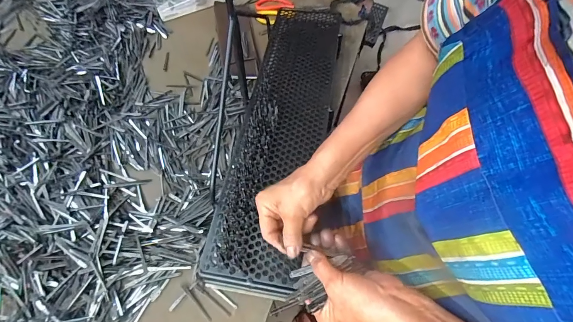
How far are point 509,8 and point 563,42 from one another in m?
0.05

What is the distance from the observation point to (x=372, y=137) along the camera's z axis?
1.208 ft

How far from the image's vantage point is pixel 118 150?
1.866 feet

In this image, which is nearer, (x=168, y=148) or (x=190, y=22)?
(x=168, y=148)

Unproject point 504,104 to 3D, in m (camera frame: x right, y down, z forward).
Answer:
(0.155, -0.040, 0.218)

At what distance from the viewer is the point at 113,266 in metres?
0.45

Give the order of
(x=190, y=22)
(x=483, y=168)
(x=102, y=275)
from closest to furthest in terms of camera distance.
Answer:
(x=483, y=168) < (x=102, y=275) < (x=190, y=22)

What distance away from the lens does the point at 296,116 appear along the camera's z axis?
53.0cm

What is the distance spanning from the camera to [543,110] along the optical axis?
195 millimetres

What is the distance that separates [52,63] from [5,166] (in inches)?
11.87

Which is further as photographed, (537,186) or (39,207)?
(39,207)

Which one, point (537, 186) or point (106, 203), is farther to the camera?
point (106, 203)

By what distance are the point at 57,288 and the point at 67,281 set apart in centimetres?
1.4

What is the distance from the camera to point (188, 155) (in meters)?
0.56

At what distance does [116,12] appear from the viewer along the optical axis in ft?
2.59

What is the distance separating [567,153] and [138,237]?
51.3 cm

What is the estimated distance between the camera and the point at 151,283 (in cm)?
44.6

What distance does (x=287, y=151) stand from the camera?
488mm

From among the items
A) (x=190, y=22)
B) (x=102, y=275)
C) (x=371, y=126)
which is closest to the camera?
(x=371, y=126)

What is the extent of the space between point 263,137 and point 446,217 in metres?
0.30

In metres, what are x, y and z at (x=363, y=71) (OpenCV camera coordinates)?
(0.335, -0.392, 1.323)

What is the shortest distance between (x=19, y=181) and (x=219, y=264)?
411 millimetres

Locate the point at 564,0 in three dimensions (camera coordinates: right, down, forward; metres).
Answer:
(0.178, -0.103, 0.197)
